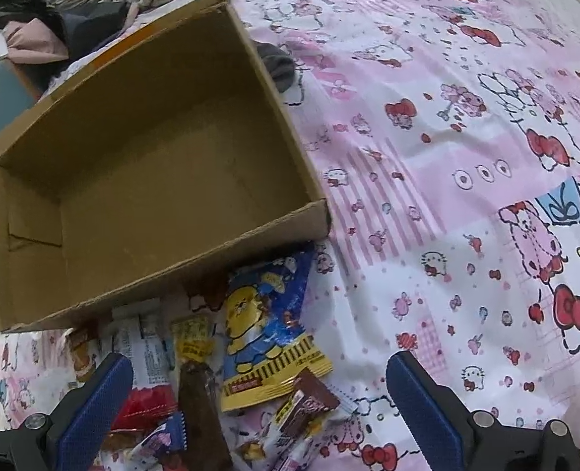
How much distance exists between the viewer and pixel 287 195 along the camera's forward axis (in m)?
0.252

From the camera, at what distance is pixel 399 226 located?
215mm

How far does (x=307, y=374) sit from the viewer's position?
17.2 cm

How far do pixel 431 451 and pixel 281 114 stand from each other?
0.169 metres

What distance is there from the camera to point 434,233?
20.4cm

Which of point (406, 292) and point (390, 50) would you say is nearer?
point (406, 292)

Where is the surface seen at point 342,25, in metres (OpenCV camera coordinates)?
(0.076, -0.280, 0.342)

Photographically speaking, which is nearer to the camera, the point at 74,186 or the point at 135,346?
the point at 135,346

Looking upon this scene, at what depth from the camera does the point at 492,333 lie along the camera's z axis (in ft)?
0.555

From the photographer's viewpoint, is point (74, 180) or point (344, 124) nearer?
point (344, 124)

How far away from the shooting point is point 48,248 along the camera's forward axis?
26.4 cm

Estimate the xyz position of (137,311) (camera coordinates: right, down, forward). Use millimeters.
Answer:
(-129, 63, 236)

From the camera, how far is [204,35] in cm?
20.9

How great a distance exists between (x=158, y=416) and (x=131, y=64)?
0.918ft

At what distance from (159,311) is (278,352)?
0.122m

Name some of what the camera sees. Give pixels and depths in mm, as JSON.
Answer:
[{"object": "long brown bar", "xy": [201, 425], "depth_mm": 175}, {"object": "small chocolate packet", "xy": [302, 409], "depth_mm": 159}, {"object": "pink cartoon-print cloth", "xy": [448, 213], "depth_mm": 206}, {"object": "blue-and-yellow bear bag", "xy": [267, 334], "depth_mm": 183}, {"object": "empty cardboard box", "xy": [152, 173], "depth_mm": 282}]

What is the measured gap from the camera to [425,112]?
24.5 centimetres

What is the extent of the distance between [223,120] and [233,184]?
7.0cm
